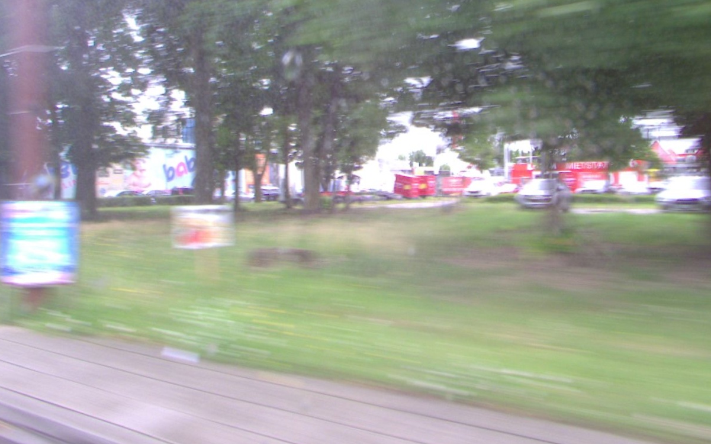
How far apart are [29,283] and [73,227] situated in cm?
71

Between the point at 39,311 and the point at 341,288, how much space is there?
11.1ft

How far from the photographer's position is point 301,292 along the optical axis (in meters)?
6.95

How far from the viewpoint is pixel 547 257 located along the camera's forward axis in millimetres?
9055

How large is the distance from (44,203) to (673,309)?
23.5 ft

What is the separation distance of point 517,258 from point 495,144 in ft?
15.9

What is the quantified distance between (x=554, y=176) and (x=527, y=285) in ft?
6.69

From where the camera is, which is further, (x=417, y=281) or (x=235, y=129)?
(x=235, y=129)

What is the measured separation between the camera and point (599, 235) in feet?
48.7

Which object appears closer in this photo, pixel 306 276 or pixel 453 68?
pixel 453 68

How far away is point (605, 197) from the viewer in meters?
37.0

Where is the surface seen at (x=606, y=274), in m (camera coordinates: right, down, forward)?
(3.84, 0.78, 8.68)

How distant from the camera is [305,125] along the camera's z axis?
24693mm

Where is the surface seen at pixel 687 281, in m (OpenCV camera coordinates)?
(4.90, 0.85, 8.31)

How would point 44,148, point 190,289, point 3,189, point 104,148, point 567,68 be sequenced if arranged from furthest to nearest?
point 104,148 > point 3,189 > point 190,289 > point 44,148 > point 567,68

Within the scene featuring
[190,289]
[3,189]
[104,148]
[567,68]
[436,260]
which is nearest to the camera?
[567,68]

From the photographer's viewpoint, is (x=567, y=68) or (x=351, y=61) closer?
(x=567, y=68)

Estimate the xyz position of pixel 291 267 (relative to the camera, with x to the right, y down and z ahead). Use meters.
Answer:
(-0.97, 0.66, 9.10)

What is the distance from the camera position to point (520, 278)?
8333 mm

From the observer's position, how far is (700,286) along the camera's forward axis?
7923mm

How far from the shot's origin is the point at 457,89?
7.95 m

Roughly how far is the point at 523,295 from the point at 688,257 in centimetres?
500

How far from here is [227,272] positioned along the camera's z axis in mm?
7857
